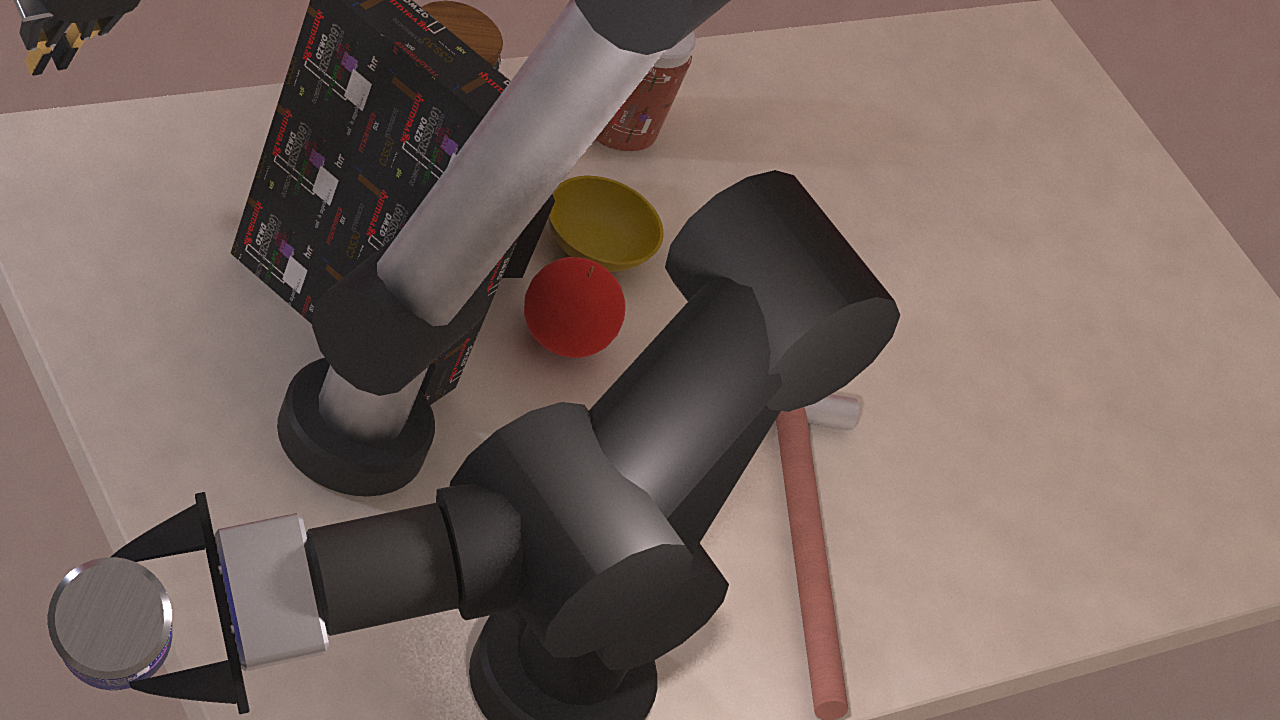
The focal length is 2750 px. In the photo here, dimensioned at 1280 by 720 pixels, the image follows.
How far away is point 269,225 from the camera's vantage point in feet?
6.897

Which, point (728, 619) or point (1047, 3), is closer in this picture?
point (728, 619)

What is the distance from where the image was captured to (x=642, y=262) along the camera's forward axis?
2.251 meters

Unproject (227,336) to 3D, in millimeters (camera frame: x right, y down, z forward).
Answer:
(-313, -18, 2089)

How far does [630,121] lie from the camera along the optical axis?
234.6cm

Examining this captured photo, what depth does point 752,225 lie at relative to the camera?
5.426ft

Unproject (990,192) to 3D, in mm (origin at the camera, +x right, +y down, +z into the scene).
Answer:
(319, -153, 2506)

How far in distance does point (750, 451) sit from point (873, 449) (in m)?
0.501

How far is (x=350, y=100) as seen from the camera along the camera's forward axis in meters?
1.983

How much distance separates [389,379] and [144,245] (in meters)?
0.301

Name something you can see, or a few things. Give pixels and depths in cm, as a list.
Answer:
- bowl [605,222]: 230.4 cm
- hammer [814,547]: 210.5 cm

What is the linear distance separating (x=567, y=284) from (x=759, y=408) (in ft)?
1.717

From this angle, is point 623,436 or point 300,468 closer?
point 623,436

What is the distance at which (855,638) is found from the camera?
2.091m

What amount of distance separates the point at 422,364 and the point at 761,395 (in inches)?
14.50

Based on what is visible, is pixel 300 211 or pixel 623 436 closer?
pixel 623 436

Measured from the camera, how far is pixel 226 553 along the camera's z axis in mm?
1537

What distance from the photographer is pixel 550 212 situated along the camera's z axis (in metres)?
2.250
